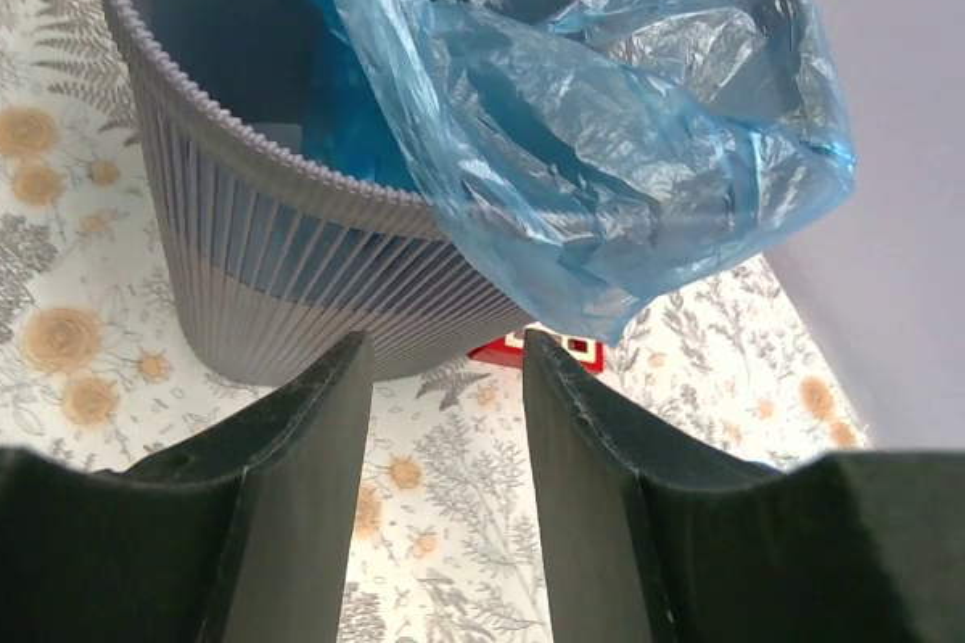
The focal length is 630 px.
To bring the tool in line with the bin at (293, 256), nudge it left.
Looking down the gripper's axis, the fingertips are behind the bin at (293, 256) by 0.044 metres.
